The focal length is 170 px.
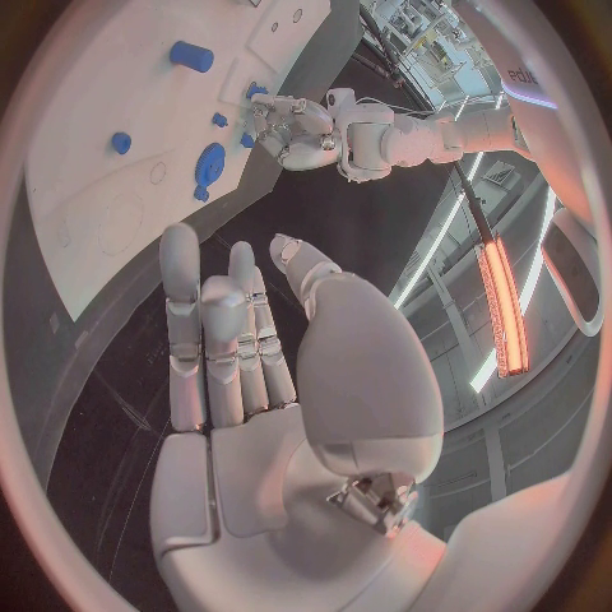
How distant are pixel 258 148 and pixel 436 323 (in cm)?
296.5

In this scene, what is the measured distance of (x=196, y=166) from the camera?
0.632 feet

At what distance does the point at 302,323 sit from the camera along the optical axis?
102.7 cm

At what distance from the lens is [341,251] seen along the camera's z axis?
1124 millimetres

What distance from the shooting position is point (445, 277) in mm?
2158

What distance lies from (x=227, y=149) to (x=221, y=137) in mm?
40

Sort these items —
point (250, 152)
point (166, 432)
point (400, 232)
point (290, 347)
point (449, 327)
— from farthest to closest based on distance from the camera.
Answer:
point (449, 327) → point (400, 232) → point (290, 347) → point (166, 432) → point (250, 152)

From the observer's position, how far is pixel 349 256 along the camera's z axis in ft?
3.750

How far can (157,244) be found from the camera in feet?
0.683

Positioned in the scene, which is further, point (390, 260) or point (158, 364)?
point (390, 260)

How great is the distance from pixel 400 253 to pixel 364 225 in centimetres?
37.2

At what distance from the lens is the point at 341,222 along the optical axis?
3.457 ft

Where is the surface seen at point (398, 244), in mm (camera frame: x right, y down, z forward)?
(736, -371, 1140)

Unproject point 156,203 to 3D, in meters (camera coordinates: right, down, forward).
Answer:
(-0.184, -0.104, 0.157)

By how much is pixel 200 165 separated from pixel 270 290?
0.804m

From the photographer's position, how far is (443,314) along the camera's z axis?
6.946 ft

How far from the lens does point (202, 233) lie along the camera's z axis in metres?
0.347

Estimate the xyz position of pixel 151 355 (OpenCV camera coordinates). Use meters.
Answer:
(-0.610, 0.162, 0.531)

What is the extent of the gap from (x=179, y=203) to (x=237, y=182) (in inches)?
7.93

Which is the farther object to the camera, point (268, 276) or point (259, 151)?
point (268, 276)

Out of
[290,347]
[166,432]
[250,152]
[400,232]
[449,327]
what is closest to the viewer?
[250,152]

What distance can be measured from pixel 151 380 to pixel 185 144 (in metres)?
0.707

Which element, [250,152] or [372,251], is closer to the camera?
[250,152]
